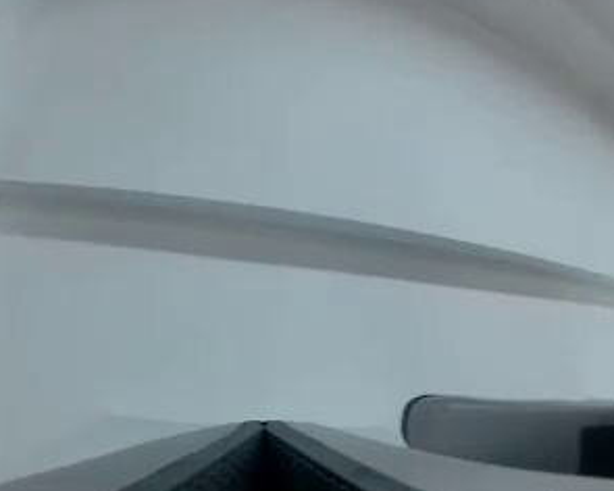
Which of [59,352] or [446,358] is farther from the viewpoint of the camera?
[446,358]

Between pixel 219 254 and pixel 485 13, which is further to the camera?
pixel 485 13

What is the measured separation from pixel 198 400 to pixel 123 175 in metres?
0.80

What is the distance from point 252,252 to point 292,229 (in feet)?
0.58

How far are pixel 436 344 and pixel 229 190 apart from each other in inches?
40.74

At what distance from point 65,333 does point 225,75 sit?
44.10 inches

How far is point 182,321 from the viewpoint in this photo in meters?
0.99

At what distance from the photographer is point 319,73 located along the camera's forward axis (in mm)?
1225

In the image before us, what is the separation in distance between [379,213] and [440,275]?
46.3cm

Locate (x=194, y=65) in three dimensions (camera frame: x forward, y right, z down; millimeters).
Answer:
(1075, -412, -705)

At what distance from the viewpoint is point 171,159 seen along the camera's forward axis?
96.1 cm

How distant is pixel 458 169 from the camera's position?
4.276 feet

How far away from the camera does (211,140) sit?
101.7cm

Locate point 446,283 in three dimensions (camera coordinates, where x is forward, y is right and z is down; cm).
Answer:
(135.1, 62.0, 16.4)

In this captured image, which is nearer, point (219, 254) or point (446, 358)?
point (219, 254)

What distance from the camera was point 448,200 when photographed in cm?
123.7

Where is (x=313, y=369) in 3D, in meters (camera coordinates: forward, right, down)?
(1.092, 0.030, 0.451)

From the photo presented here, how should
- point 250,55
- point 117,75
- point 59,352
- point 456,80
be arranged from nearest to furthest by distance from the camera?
1. point 59,352
2. point 117,75
3. point 250,55
4. point 456,80

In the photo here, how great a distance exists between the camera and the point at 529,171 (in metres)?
1.47

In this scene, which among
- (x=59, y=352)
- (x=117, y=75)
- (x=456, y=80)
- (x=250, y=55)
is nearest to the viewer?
(x=59, y=352)

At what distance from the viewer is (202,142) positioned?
1.01 meters

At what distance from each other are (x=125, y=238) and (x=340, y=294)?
82.3cm

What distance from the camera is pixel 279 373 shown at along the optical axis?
3.455 ft
